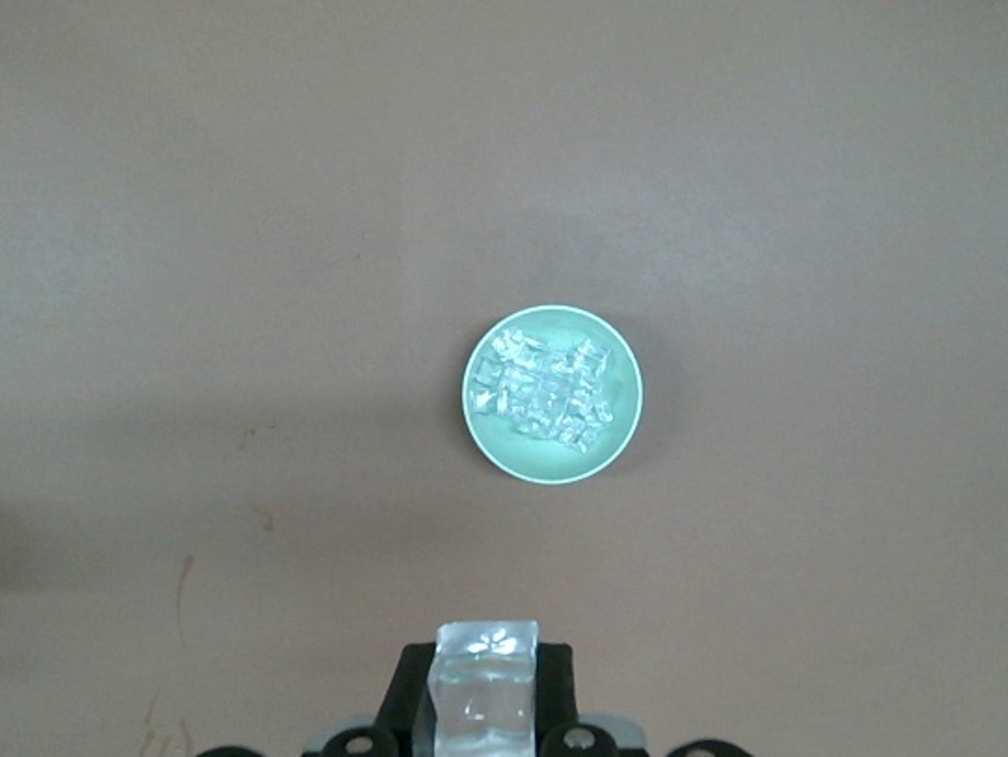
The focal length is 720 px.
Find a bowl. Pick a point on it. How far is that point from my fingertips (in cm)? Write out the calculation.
Where the fingertips would meet: pixel (485, 683), depth ≈ 16.4 cm
Bowl: pixel (625, 435), depth ≈ 55.6 cm
Forward = object depth - fingertip depth = 55.6 - 16.4 = 39.2 cm
Right of the fingertips ≈ 8.1 cm
Down from the fingertips ≈ -4.8 cm
Straight-line distance = sqrt(forward^2 + right^2 + down^2) = sqrt(39.2^2 + 8.1^2 + (-4.8)^2) = 40.3 cm
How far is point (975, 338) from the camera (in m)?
0.591
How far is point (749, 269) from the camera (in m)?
0.581
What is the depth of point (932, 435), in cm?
60.4
